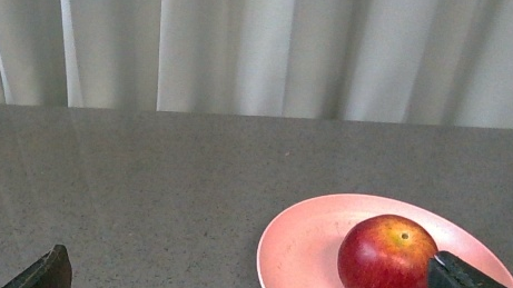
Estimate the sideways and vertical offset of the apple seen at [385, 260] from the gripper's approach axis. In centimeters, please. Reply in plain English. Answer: To line the gripper up with the apple seen at [385, 260] in its own frame, it should move 13.5 centimeters right and 16.7 centimeters down.
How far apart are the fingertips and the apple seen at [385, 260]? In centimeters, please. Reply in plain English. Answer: The distance separating the apple seen at [385, 260] from the fingertips is 28.6 centimeters.
